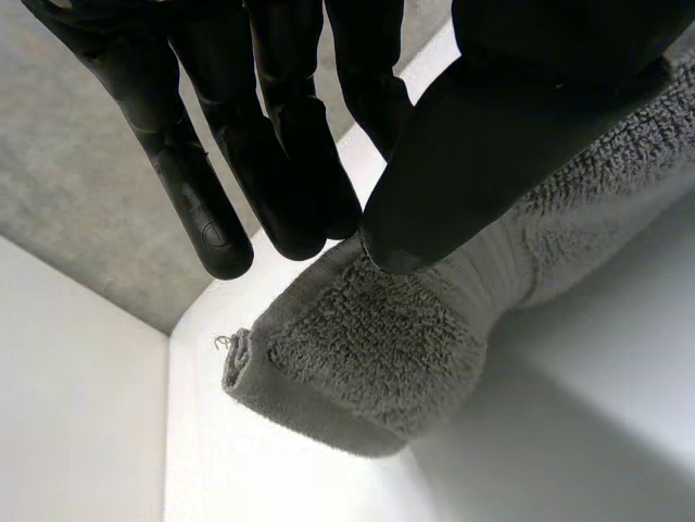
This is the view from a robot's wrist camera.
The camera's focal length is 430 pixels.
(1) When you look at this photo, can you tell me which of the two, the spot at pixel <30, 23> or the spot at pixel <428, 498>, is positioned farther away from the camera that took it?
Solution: the spot at pixel <30, 23>
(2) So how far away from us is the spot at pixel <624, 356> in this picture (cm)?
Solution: 21.8 centimetres
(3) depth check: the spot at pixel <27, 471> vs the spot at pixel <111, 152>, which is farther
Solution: the spot at pixel <111, 152>
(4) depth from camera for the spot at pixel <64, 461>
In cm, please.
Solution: 41.8 centimetres
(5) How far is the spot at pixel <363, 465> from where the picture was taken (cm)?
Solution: 29.2 centimetres
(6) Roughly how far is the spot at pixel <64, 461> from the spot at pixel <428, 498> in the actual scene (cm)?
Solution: 37.5 centimetres
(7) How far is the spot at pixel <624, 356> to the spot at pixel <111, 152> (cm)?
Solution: 75.4 centimetres
